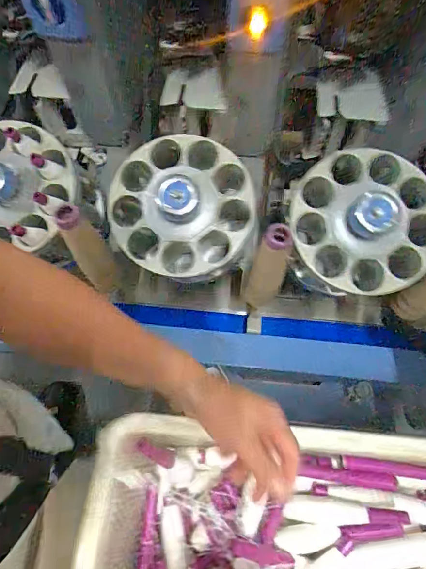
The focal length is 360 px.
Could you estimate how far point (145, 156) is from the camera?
25.29 inches

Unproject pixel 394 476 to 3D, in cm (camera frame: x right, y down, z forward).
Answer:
(30.3, 31.7, 60.4)

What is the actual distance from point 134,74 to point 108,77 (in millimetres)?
57

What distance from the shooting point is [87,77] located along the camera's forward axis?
0.650 m

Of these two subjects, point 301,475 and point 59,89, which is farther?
point 59,89

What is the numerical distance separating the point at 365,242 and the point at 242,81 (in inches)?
14.67

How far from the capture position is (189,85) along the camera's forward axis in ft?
2.273

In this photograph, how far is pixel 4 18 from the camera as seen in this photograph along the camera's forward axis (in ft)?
1.830

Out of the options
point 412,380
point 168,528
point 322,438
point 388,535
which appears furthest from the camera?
point 412,380

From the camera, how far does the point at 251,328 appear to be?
41.56 inches

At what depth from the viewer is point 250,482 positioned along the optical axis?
59.3cm

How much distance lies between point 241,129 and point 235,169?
220mm

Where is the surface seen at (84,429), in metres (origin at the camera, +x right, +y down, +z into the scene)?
(-0.155, 0.175, 0.445)

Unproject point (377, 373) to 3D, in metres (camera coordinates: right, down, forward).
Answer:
(0.470, 0.251, 1.021)

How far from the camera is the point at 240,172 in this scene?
629 millimetres

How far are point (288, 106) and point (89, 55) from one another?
1.264 feet

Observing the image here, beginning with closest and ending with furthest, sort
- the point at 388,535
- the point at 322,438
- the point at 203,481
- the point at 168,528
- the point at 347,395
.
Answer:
the point at 322,438 → the point at 388,535 → the point at 168,528 → the point at 203,481 → the point at 347,395

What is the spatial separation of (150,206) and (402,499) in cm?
62.0

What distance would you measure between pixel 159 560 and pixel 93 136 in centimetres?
82.6

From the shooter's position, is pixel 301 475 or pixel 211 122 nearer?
pixel 301 475

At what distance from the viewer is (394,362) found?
1.011 meters

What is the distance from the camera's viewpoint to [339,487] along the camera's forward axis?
0.595 metres

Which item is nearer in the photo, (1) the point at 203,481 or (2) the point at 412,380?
(1) the point at 203,481
